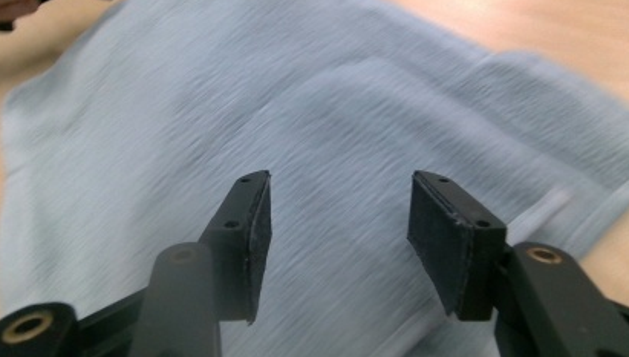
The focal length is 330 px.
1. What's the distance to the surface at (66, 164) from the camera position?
Its depth is about 236 mm.
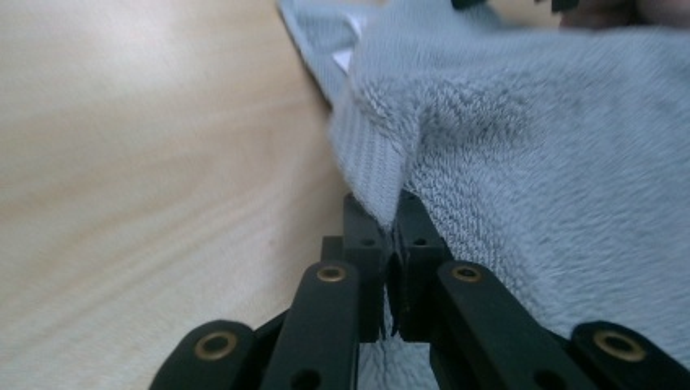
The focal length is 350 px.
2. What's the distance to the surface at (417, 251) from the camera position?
Its depth is about 77 mm.
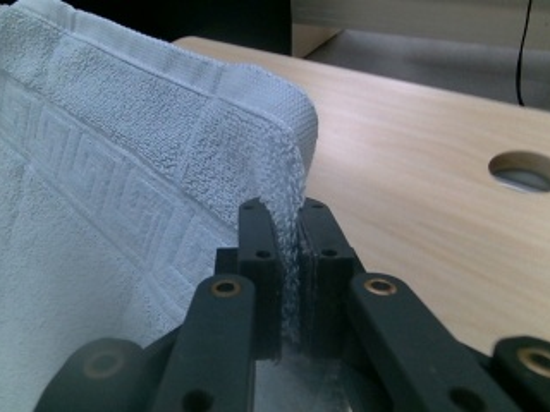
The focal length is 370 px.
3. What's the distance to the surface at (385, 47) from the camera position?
Its depth is about 1822 mm.
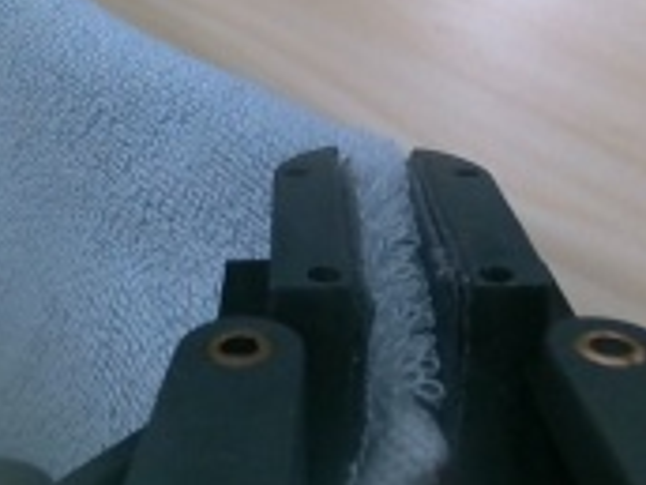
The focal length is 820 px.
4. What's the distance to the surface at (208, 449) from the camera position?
Its depth is about 58 mm.
